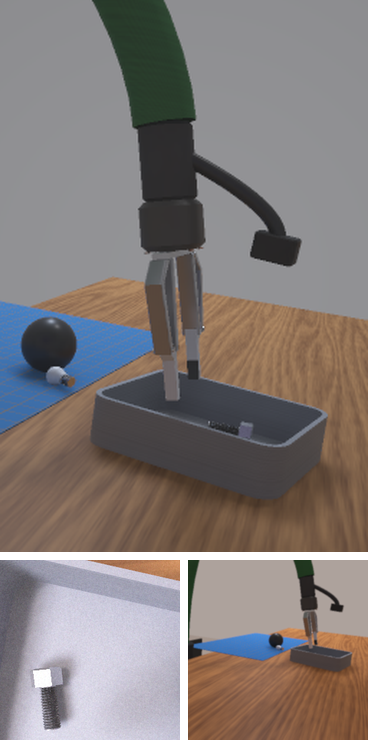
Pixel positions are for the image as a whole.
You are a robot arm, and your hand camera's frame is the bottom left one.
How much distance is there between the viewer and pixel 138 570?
18.2cm

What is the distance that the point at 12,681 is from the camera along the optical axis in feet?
0.594

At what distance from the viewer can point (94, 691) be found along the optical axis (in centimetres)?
17.5

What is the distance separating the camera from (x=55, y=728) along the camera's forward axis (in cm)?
16.2

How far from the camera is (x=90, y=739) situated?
17.2 centimetres

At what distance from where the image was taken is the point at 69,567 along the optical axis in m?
0.144

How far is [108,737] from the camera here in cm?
17.1

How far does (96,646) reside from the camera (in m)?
0.177
